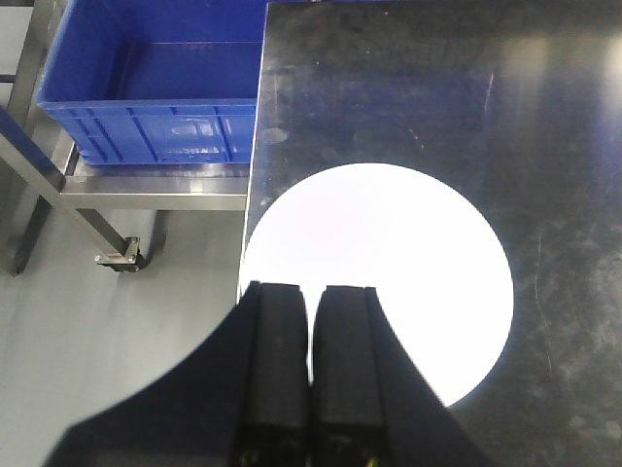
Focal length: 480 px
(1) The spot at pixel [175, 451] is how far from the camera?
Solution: It's about 5.9 cm away.
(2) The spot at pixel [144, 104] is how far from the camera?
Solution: It's about 76.2 cm away.
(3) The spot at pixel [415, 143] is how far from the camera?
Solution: It's about 41.0 cm away.
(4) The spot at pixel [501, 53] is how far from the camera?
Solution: It's about 45.4 cm away.
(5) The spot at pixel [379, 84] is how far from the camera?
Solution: It's about 44.5 cm away.
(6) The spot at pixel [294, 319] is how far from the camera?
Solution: It's about 10.0 cm away.
